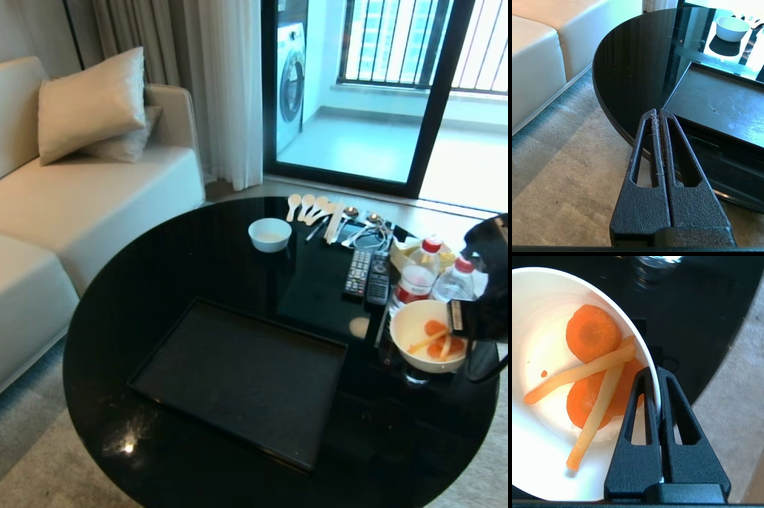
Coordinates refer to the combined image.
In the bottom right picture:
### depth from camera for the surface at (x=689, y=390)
27.3 centimetres, roughly.

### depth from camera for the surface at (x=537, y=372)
17.2 centimetres, roughly.

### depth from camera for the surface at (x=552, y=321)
15.9 centimetres, roughly.

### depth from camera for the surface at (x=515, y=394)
16.5 centimetres, roughly.

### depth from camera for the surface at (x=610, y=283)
25.1 centimetres, roughly.

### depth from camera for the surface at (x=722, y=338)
26.0 centimetres, roughly.

